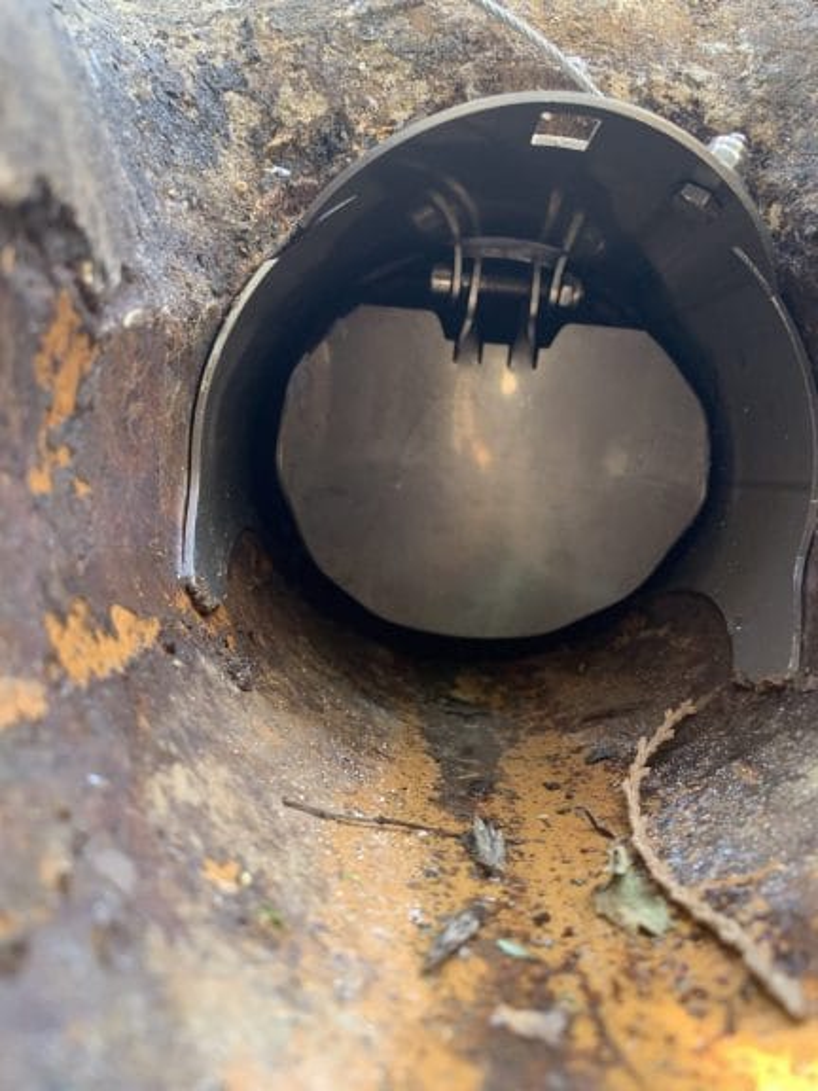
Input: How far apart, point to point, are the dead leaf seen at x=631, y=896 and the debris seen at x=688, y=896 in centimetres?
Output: 1.7
